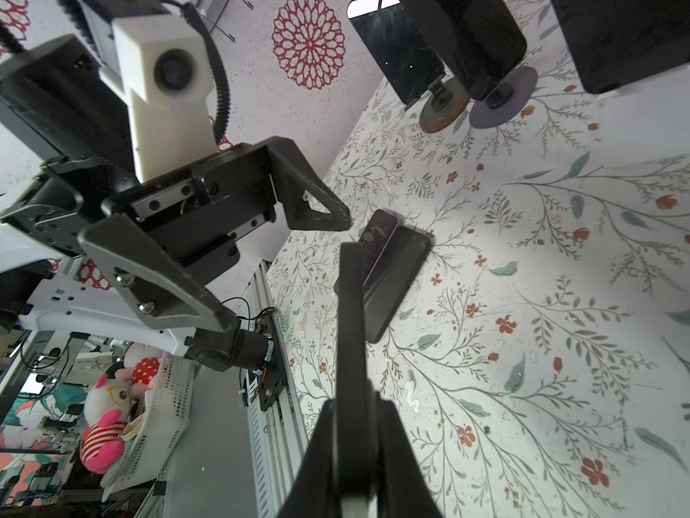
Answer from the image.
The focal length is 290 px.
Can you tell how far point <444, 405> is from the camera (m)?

Roughly 0.271 m.

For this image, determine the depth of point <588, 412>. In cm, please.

19.1 cm from the camera.

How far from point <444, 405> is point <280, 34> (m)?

Somewhere around 0.731 m.

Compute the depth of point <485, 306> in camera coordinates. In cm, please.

Somewhere near 27.4 cm.

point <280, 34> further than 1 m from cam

No.

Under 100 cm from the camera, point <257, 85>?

Yes.

